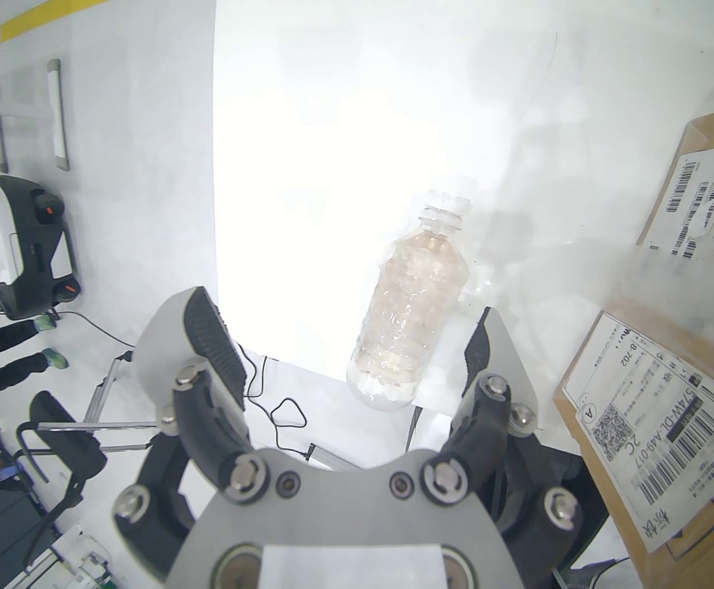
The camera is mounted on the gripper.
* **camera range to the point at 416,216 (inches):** 9.0
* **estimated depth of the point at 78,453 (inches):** 41.6
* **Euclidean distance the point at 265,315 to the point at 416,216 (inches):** 7.8
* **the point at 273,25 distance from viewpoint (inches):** 8.3
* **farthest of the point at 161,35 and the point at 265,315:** point at 161,35
